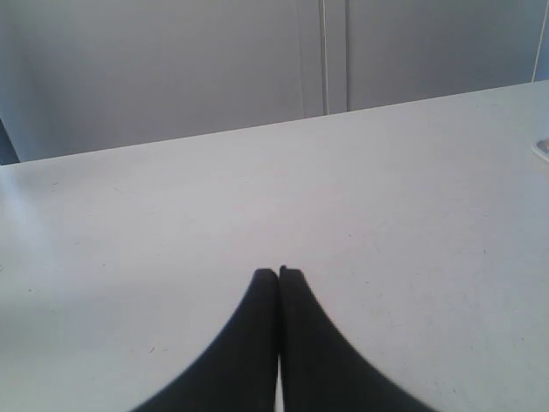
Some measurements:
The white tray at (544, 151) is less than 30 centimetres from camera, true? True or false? false
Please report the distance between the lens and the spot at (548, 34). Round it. It's roughly 100 centimetres from the lens.
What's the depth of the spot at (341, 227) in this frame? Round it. 45 centimetres or so.
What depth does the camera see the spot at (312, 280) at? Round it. The spot at (312, 280) sits about 38 centimetres away.
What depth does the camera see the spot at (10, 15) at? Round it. Roughly 87 centimetres.
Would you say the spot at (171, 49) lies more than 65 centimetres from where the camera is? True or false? true
